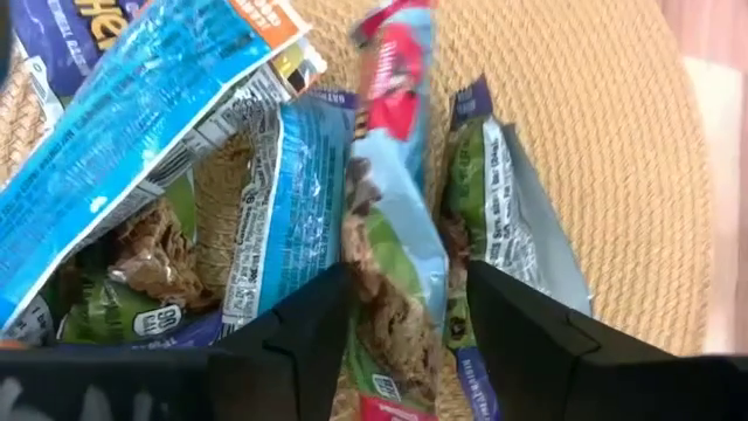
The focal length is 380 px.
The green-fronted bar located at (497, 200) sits 3.4 cm from the gripper's fingertips.
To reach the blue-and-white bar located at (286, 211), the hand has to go left.
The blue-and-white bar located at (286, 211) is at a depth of 10.5 cm.
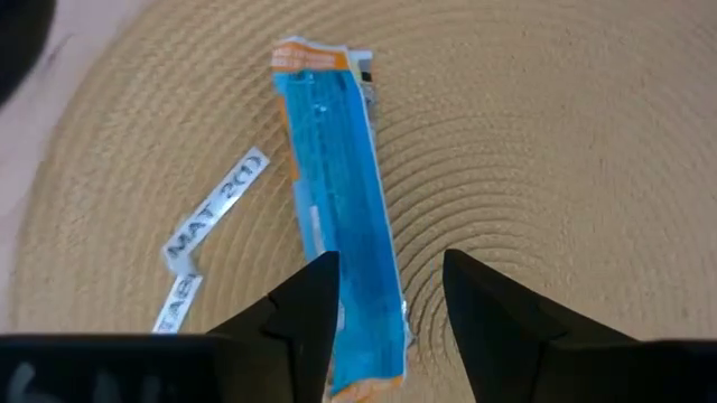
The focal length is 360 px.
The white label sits 7.7 cm from the gripper's fingertips.
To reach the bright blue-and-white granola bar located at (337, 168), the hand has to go left.
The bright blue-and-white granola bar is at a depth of 12.7 cm.
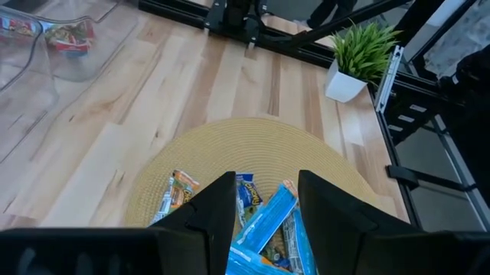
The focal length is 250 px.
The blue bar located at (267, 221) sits 19.8 cm from the gripper's fingertips.
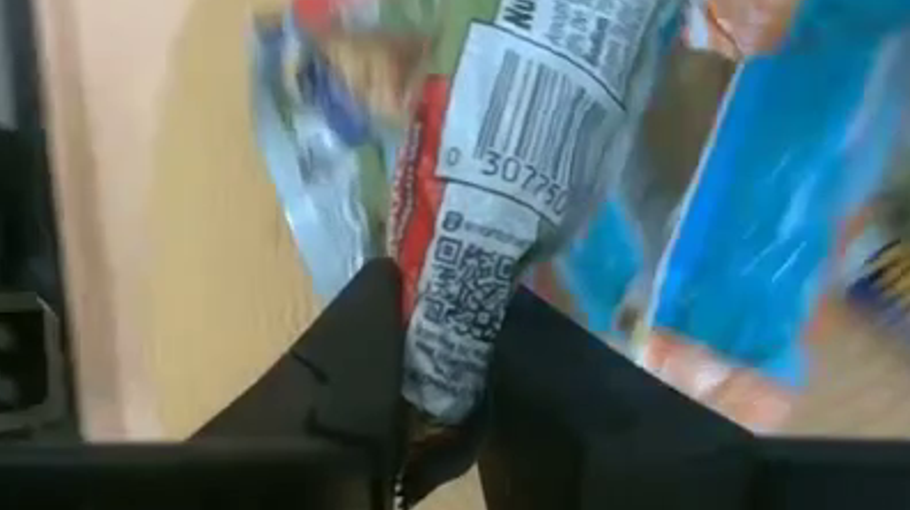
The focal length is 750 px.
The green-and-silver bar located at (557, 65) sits 3.9 cm from the gripper's fingertips.
